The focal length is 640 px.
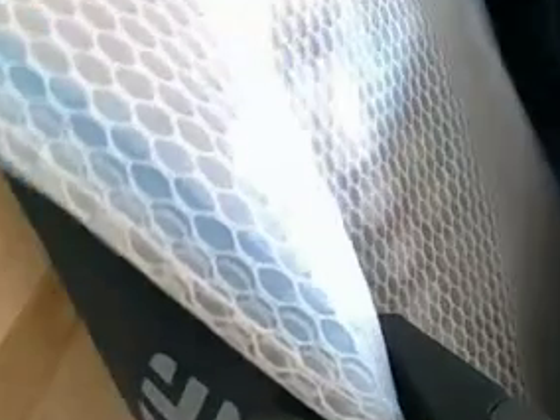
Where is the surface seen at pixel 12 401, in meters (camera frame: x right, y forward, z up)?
(-0.065, 0.158, -0.047)

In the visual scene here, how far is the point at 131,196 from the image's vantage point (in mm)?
81

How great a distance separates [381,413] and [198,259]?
29 millimetres

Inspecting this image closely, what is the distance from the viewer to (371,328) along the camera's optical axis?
0.278 feet

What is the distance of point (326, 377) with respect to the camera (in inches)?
3.03

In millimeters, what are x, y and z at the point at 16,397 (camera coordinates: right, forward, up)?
(-65, 159, -46)

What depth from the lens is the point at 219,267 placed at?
79 millimetres

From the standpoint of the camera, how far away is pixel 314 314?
7.8cm

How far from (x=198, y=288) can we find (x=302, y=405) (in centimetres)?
2.0

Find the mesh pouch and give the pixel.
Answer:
(271, 174)

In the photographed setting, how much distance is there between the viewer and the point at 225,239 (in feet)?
0.26

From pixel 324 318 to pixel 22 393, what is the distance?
112 mm

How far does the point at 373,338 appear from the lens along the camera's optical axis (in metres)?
0.08

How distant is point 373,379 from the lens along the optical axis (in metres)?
0.07
